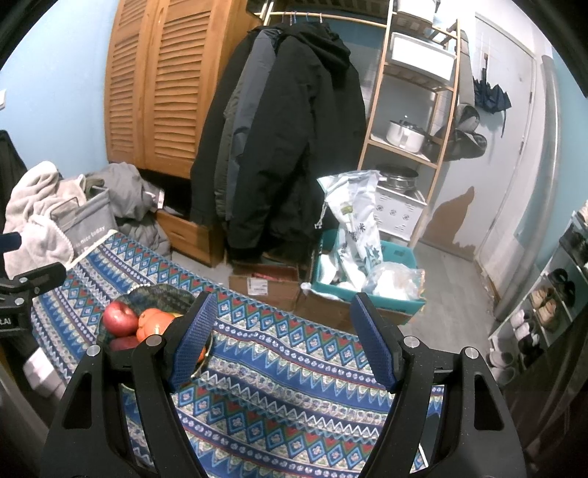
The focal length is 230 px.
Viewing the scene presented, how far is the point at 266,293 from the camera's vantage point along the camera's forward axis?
838 mm

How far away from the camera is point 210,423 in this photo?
0.795 feet

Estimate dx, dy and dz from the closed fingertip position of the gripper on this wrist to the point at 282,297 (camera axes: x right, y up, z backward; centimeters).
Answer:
(-1.0, -19.1, -71.9)

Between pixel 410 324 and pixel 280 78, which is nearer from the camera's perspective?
pixel 280 78

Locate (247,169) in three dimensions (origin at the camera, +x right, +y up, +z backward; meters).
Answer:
(-0.098, 0.184, -0.588)

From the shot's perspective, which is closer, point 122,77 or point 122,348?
point 122,348

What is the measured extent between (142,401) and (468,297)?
5.584 ft

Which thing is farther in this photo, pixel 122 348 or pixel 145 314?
pixel 145 314

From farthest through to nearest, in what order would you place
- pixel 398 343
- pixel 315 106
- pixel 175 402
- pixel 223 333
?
pixel 315 106 > pixel 223 333 > pixel 175 402 > pixel 398 343

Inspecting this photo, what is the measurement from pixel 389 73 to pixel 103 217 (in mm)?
1206

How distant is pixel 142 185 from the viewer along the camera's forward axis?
81.9 centimetres

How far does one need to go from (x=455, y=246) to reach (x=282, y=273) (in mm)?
1542

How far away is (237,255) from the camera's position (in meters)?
0.951

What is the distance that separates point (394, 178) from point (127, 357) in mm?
932

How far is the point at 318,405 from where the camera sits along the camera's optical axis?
1.043 ft

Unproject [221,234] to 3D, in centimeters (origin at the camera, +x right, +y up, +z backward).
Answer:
(-28.1, 1.7, -99.4)

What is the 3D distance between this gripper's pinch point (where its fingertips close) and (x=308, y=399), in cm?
31.9

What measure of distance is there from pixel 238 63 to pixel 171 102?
309 millimetres

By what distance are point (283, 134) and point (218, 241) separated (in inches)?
23.52

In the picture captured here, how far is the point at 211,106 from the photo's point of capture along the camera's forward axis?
604mm

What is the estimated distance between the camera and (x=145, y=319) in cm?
34.8

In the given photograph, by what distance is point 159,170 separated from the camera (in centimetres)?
84.6

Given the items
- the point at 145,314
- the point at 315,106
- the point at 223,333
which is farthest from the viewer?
the point at 315,106

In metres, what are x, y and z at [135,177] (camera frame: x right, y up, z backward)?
(-0.627, 0.255, -0.783)

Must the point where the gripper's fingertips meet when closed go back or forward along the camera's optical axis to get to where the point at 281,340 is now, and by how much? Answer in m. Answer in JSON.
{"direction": "forward", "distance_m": 0.271}

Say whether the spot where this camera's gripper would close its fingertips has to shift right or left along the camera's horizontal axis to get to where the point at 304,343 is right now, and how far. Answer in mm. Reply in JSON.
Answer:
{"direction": "right", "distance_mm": 38}

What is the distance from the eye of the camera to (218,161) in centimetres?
64.3
